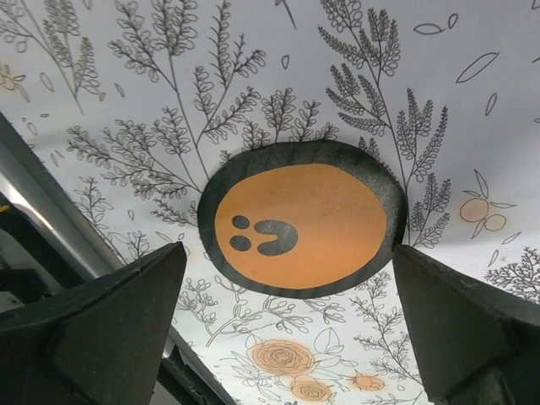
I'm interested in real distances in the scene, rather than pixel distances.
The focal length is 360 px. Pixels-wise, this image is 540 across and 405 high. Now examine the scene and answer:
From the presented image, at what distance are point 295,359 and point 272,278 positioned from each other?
0.074m

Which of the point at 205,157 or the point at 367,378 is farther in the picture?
the point at 367,378

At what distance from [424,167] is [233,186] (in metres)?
0.073

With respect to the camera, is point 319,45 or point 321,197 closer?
point 319,45

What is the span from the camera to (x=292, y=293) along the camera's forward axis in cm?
17.9

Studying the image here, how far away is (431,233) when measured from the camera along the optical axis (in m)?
0.145

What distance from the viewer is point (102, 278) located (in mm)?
104

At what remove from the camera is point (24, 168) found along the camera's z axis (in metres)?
0.161

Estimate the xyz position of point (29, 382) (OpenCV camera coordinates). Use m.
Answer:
(-0.041, 0.031, 0.064)

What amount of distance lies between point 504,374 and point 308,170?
8.8cm

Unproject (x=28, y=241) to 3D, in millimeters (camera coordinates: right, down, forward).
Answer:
(-119, 19, 185)

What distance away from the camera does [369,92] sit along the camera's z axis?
0.117 metres

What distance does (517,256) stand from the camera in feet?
0.475

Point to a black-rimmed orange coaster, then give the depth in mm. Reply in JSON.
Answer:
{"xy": [300, 226], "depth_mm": 152}

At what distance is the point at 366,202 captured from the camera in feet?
0.459

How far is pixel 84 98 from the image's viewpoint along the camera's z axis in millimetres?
136

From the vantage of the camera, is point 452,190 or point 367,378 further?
point 367,378
